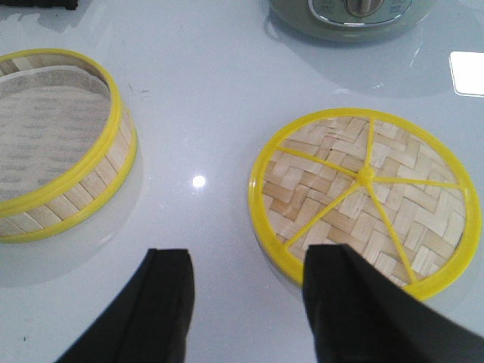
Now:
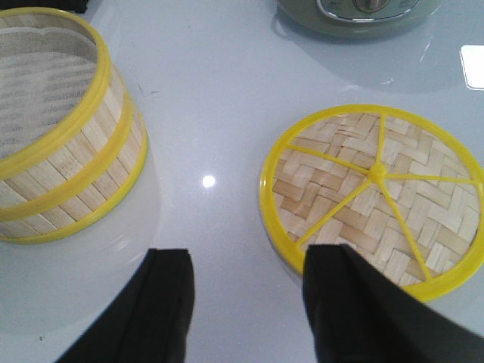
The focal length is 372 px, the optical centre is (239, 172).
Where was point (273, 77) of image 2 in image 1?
[264, 79]
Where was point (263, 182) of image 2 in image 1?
[253, 183]
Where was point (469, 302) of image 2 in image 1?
[453, 306]
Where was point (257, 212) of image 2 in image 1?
[246, 213]
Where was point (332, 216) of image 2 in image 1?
[320, 218]
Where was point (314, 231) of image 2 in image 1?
[302, 233]
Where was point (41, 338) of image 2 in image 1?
[24, 338]
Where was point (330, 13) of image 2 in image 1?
[321, 16]
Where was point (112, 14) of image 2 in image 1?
[103, 12]
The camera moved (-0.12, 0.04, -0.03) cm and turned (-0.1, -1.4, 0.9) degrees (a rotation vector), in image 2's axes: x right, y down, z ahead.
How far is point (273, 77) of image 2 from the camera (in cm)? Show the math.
Match in image 1: (264, 79)
Lens distortion: small
With the camera's turn undone = (264, 79) rotated by (0.1, 1.4, -0.9) degrees = (272, 78)
Disparity in x = 272 − 273 = -1 px, too small to triangulate
Depth ≈ 49.0 cm
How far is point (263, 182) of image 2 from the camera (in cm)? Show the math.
Match in image 1: (253, 183)
Lens distortion: small
With the camera's turn undone = (253, 183) rotated by (0.1, 1.4, -0.9) degrees = (262, 182)
Disparity in x = 262 − 263 = -1 px, too small to triangulate
Depth ≈ 38.4 cm
